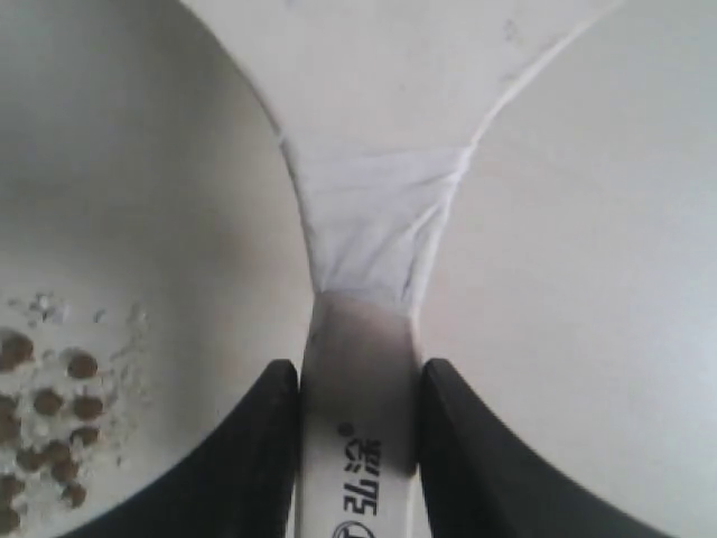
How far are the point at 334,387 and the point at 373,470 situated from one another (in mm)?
19

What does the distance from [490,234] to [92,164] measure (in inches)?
4.21

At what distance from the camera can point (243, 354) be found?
0.162m

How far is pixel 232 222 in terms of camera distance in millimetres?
150

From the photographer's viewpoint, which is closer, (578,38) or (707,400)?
(578,38)

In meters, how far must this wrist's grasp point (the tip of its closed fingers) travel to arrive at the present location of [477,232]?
0.057

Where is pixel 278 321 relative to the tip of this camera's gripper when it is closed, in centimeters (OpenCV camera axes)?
(-2.2, -1.1, 3.9)

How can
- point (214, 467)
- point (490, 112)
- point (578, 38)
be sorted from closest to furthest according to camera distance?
point (214, 467), point (490, 112), point (578, 38)

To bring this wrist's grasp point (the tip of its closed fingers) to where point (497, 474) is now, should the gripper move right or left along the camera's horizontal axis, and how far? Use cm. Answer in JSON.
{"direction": "right", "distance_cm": 2.0}

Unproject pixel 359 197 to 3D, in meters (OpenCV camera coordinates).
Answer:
(0.000, -0.009, 0.099)

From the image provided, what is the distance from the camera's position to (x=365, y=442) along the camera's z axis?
4.29 inches

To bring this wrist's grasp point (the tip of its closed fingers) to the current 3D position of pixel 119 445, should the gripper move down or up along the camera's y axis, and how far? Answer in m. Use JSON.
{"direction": "down", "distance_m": 0.029}

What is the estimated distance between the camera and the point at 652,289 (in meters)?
0.155

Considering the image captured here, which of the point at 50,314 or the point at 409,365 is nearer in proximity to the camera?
the point at 409,365

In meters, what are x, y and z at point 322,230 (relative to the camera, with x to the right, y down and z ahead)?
(-0.006, -0.003, 0.100)

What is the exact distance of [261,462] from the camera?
79mm

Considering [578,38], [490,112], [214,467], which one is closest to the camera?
[214,467]

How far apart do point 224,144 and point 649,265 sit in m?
0.119

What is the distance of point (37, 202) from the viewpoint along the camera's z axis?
0.488ft

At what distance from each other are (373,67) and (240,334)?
95 mm

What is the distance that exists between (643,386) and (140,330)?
0.148m

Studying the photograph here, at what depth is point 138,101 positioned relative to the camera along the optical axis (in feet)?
0.461

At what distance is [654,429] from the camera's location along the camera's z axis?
0.552ft

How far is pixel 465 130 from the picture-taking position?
9.7 cm

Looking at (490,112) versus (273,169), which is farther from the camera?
(273,169)

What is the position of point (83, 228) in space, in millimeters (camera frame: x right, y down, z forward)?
(-74, -5, 151)

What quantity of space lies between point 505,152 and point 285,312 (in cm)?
7.4
